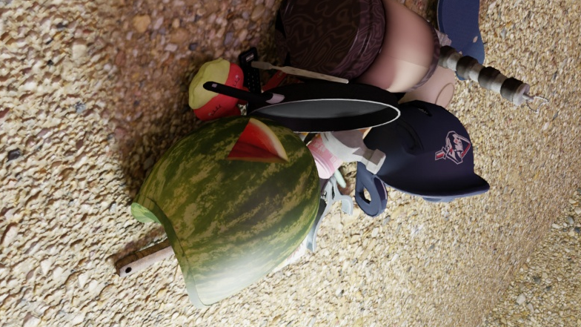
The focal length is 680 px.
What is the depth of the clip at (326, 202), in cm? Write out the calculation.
Edge pixels: (337, 170), (313, 252)
Actual size across the view ≈ 17.0 cm
Size in pixels = sqrt((337 - 313)^2 + (252 - 170)^2) = 85 px
Depth = focal length * actual size / size in pixels = 680 * 17.0 / 85 = 136.0 cm
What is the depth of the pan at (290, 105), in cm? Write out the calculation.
Edge pixels: (209, 91), (388, 92)
Actual size across the view ≈ 25.0 cm
Size in pixels = sqrt((388 - 209)^2 + (92 - 91)^2) = 179 px
Depth = focal length * actual size / size in pixels = 680 * 25.0 / 179 = 95.0 cm
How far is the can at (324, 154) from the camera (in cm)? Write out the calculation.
Edge pixels: (309, 142), (334, 174)
Actual size across the view ≈ 7.1 cm
Size in pixels = sqrt((334 - 309)^2 + (174 - 142)^2) = 41 px
Depth = focal length * actual size / size in pixels = 680 * 7.1 / 41 = 117.8 cm
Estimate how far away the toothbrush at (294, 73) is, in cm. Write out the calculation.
Edge pixels: (251, 63), (348, 82)
Actual size across the view ≈ 13.6 cm
Size in pixels = sqrt((348 - 251)^2 + (82 - 63)^2) = 99 px
Depth = focal length * actual size / size in pixels = 680 * 13.6 / 99 = 93.4 cm
